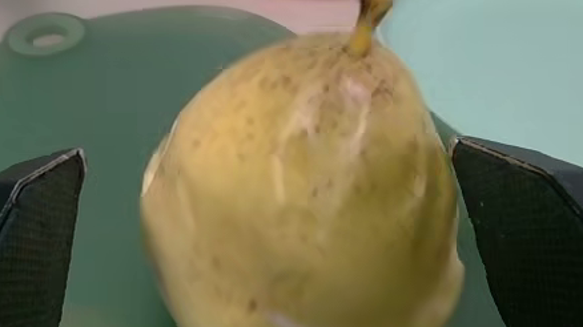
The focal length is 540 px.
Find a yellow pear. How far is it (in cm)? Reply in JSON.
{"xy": [297, 202], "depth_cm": 9.0}
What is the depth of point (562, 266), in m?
0.069
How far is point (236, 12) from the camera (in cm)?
26.4
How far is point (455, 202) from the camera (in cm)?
9.8
